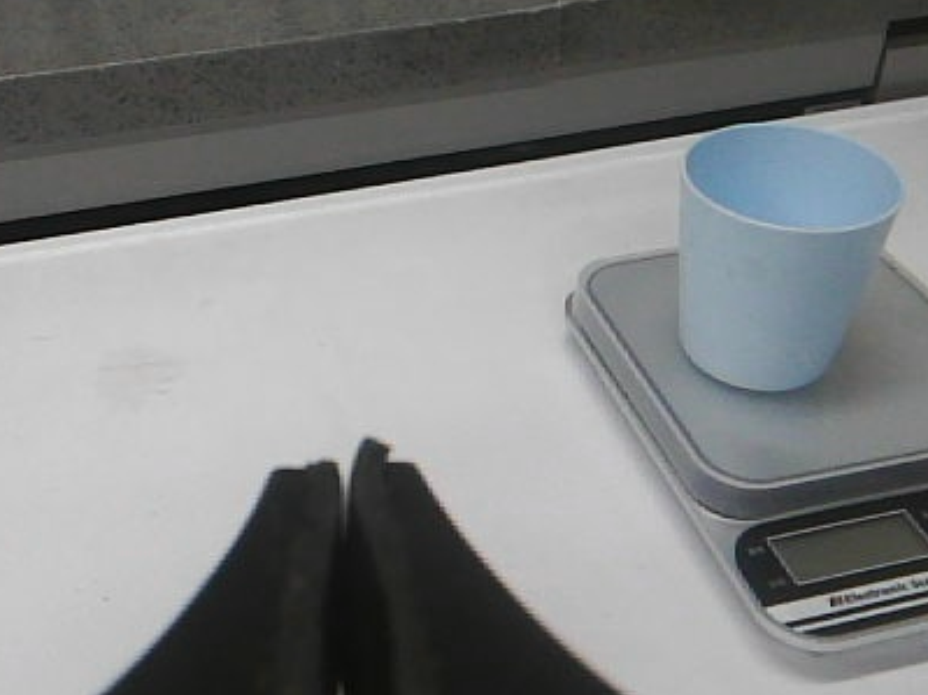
[request] Is it false that the cup sits right of the photo's centre?
[reply] no
[request] In an upside-down mirrored copy of this picture, flipped only top to bottom, which half holds the cup: left or right?
[reply] right
